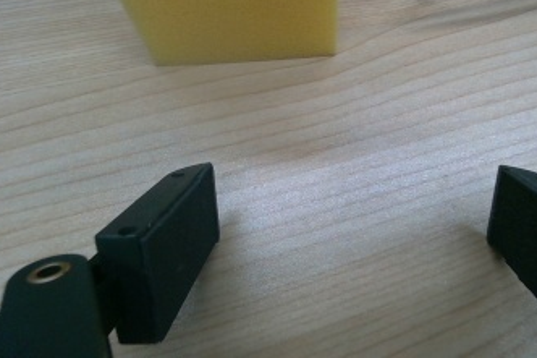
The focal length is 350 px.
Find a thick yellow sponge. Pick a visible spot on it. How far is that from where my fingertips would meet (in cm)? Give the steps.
Where the fingertips would meet: pixel (350, 187), depth ≈ 11.4 cm
Thick yellow sponge: pixel (214, 15), depth ≈ 11.4 cm
Forward = object depth - fingertip depth = 11.4 - 11.4 = 0.0 cm
Right of the fingertips ≈ -4.4 cm
Down from the fingertips ≈ -5.6 cm
Total distance = √(forward² + right² + down²) = √(0.0² + (-4.4)² + (-5.6)²) = 7.1 cm
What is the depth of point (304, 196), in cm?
10.8
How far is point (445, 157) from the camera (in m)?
0.12
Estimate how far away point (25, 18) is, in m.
0.14
